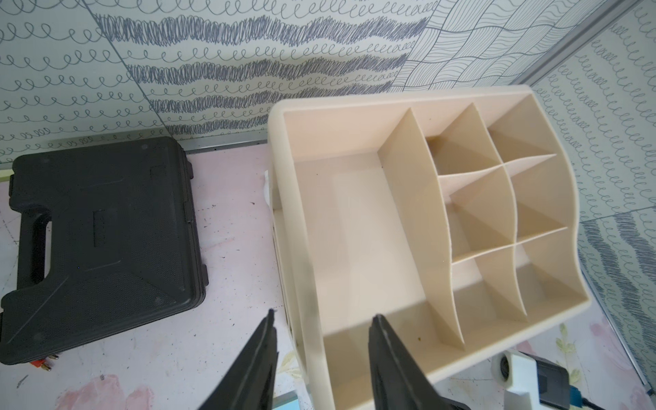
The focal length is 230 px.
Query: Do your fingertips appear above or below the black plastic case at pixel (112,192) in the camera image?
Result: below
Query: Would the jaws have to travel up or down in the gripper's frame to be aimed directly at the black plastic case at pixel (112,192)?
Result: down
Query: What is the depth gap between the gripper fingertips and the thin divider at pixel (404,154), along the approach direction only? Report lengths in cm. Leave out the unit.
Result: 10.3
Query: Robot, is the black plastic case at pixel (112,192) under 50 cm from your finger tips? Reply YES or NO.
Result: YES
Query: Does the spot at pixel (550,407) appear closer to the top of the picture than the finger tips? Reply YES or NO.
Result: NO
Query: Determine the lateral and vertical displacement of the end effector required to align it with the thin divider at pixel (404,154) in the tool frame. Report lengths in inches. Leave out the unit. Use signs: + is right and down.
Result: +2.3, -1.5
